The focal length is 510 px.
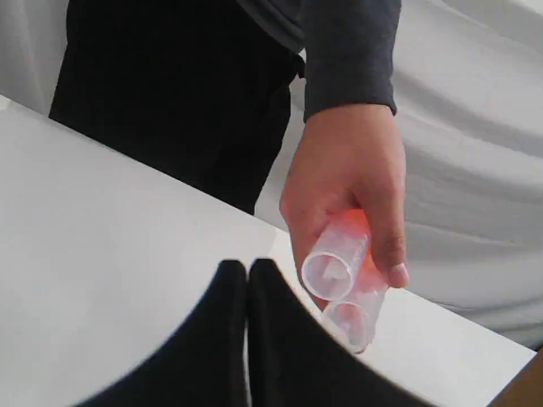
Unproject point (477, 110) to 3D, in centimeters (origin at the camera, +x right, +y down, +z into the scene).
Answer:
(49.2, -22.4, 124.5)

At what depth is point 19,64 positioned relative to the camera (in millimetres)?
1183

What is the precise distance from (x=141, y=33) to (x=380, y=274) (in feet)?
1.511

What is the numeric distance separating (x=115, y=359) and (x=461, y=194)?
46.19 inches

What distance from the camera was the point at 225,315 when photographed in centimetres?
8.9

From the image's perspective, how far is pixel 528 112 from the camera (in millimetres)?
1246

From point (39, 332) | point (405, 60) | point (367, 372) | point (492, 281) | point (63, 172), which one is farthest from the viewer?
point (492, 281)

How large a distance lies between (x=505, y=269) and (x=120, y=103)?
4.144 feet

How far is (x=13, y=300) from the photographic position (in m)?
0.380

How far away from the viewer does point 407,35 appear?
3.822 feet

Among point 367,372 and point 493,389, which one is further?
point 493,389

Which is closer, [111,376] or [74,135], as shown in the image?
[111,376]

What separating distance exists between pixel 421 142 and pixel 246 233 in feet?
2.548

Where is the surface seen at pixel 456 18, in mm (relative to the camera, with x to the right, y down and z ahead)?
(412, -413, 1150)

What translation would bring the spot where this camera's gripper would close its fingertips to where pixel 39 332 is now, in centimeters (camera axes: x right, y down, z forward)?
(-16.3, 7.1, 24.6)

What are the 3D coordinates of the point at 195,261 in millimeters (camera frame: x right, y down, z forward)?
(-81, 62, 542)

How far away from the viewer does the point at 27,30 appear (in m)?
1.148

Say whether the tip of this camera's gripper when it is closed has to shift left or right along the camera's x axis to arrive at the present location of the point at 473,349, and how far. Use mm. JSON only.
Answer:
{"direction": "right", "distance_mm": 268}

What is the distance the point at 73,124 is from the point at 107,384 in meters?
0.443

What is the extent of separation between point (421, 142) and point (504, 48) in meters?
0.277

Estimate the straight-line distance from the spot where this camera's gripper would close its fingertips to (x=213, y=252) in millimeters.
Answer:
457

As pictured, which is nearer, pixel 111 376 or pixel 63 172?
pixel 111 376

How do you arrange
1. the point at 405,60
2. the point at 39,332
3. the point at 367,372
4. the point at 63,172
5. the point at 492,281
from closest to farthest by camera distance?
the point at 367,372, the point at 39,332, the point at 63,172, the point at 405,60, the point at 492,281

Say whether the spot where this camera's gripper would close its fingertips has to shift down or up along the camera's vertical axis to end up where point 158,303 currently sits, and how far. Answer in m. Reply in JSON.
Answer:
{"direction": "down", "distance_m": 0.067}

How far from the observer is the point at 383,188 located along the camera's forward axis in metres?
0.307

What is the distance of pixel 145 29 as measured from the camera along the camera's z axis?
2.014 ft

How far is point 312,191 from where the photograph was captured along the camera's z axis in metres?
0.324
